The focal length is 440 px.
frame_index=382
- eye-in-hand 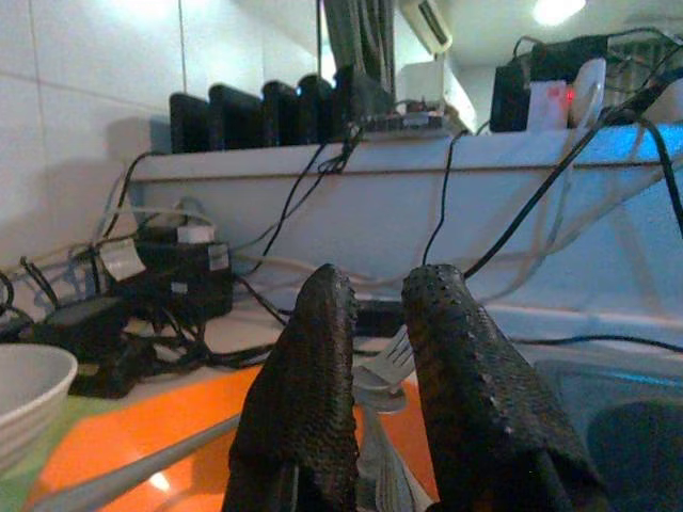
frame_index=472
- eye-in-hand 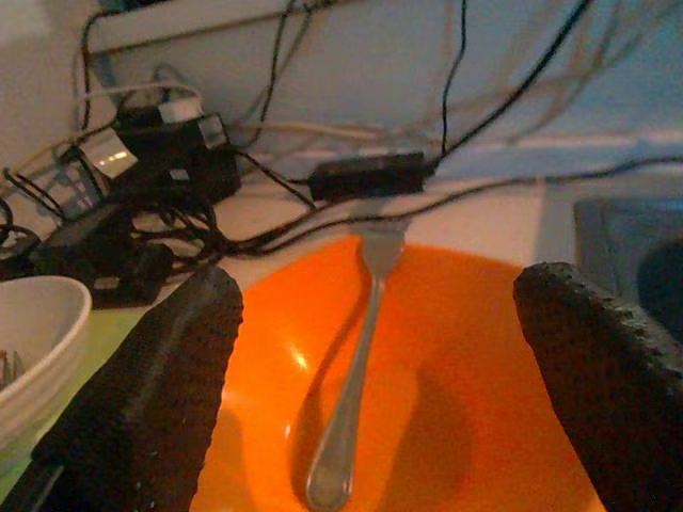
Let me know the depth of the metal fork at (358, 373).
20.8 centimetres
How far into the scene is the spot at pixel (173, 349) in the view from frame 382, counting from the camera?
46.1 centimetres
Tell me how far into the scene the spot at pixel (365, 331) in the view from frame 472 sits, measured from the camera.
22.2 centimetres
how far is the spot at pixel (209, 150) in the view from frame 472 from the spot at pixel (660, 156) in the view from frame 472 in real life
47.2 centimetres
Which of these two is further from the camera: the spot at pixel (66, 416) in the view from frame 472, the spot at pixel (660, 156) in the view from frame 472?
the spot at pixel (660, 156) in the view from frame 472
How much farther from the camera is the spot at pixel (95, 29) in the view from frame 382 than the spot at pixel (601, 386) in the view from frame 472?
57.6 centimetres
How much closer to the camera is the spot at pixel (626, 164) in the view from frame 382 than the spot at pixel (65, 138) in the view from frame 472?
16.3 centimetres
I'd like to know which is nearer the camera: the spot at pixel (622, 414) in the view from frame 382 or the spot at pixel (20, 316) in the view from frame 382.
the spot at pixel (622, 414) in the view from frame 382
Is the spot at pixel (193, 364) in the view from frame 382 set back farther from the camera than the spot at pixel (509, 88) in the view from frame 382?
no
